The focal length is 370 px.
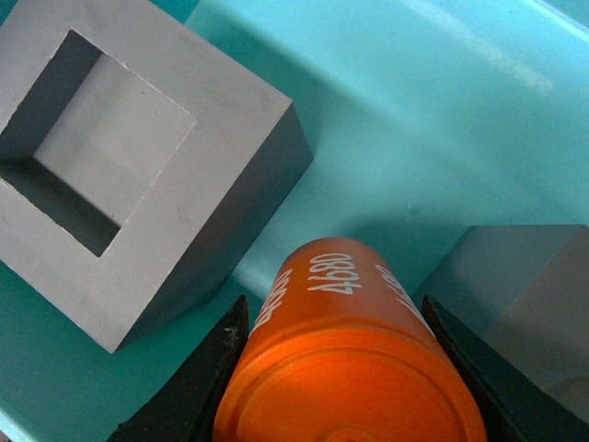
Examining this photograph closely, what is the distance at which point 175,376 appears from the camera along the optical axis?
6.9cm

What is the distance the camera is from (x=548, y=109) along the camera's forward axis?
0.17 metres

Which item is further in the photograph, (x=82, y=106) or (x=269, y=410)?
(x=82, y=106)

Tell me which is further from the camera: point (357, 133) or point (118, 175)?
point (357, 133)

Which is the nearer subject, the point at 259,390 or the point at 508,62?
the point at 259,390

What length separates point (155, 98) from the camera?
0.12m

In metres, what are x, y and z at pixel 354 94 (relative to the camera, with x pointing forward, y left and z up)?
(0.177, -0.029, 0.063)

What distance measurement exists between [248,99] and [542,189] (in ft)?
0.47

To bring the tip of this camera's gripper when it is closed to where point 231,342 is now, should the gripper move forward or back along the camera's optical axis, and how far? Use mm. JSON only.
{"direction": "back", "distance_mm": 22}

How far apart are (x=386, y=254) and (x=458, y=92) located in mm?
83

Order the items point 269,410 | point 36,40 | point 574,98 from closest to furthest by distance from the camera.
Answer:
point 269,410 < point 36,40 < point 574,98

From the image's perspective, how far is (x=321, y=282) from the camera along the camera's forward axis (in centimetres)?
8.4

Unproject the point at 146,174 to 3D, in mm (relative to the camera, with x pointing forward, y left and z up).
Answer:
(119, 48, 17)

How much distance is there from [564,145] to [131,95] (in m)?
0.18

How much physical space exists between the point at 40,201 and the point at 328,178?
0.381 feet

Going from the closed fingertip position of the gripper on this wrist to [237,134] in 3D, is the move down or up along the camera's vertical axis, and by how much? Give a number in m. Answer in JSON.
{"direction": "up", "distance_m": 0.048}

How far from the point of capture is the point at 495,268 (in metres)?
0.12

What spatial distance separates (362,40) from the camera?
0.579 ft

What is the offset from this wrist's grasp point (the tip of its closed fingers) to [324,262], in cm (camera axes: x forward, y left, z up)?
(0.1, 0.0, 1.2)

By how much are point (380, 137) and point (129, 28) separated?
4.47 inches

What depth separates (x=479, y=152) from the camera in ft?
0.56

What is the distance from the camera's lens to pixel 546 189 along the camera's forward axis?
0.17 metres

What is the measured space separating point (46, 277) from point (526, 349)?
0.443ft

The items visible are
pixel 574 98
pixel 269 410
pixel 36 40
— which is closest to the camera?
pixel 269 410

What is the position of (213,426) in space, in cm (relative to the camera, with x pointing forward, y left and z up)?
(6.6, 1.5, -3.6)

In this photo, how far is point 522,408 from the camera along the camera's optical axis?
0.06 m

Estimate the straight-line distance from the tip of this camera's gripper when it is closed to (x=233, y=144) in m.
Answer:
0.05
